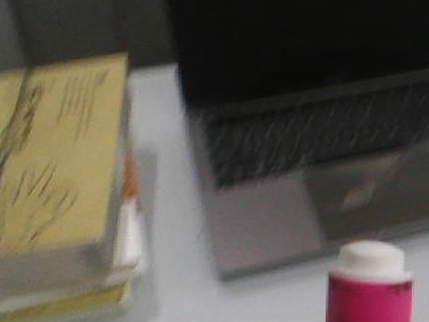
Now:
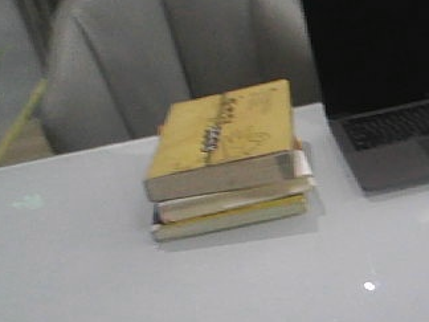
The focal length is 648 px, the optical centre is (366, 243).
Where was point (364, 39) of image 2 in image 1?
[235, 6]
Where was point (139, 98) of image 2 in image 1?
out of view
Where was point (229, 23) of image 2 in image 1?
out of view
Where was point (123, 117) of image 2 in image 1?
out of view
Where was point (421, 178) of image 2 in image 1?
[301, 256]
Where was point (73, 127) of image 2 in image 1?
out of view
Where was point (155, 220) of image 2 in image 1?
out of view
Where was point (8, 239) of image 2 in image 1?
out of view
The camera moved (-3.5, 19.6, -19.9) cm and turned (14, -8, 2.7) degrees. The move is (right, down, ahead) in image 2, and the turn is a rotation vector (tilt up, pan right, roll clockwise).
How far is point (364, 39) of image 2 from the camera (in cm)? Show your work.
In image 1: (235, 6)
Lens distortion: small
Corrected for the turn = (235, 6) rotated by (-14, 8, -2.7) degrees = (325, 180)
Disparity in y = 180 - 39 = 141 px
Pixels from centre = 180 - 243 = -63 px
Depth = (focal length × move down - pixels from centre × move ahead) / disparity = (648 × 19.6 - (-63) × (-19.9)) / 141 = (12700.8 - 1253.7) / 141 = 11447.1 / 141 = 81.2 cm
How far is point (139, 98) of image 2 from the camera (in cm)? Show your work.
In image 1: out of view, so can't triangulate
Estimated depth ≈ 109.3 cm
